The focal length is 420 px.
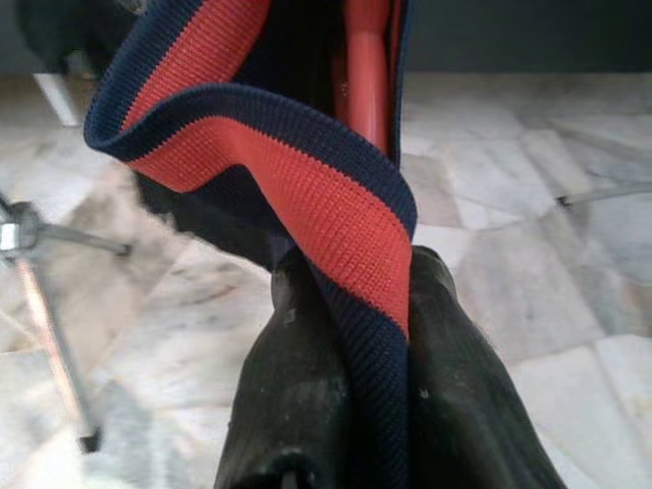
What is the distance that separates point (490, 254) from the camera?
0.933 m

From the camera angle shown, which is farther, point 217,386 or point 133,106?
point 217,386

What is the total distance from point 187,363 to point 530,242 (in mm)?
788

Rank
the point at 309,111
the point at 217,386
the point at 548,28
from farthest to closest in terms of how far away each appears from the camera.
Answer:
the point at 548,28 > the point at 217,386 > the point at 309,111

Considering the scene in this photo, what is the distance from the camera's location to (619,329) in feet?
2.775

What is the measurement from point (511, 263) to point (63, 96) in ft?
3.847

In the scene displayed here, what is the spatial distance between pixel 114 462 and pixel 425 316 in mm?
762

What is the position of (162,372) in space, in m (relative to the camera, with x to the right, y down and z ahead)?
(-0.300, 0.226, 0.741)

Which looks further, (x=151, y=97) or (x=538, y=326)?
(x=538, y=326)

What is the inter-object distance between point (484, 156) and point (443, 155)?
0.376 feet

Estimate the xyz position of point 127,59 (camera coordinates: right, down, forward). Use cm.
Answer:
(-3.5, -3.3, 7.1)

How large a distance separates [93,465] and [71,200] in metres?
0.595

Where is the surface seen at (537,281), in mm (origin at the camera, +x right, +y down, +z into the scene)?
(456, 77, 899)

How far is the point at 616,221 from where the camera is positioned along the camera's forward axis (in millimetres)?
1011

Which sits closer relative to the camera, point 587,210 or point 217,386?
point 217,386

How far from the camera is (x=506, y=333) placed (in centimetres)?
82.5

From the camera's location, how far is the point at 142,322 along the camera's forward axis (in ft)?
2.611

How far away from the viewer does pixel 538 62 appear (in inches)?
37.64

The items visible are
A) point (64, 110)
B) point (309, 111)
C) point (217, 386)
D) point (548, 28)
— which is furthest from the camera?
point (64, 110)

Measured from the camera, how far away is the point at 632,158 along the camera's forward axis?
1.162 metres

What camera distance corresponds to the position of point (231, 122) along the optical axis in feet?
0.204

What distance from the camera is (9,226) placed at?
19.12 inches

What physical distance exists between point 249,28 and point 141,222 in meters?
0.950
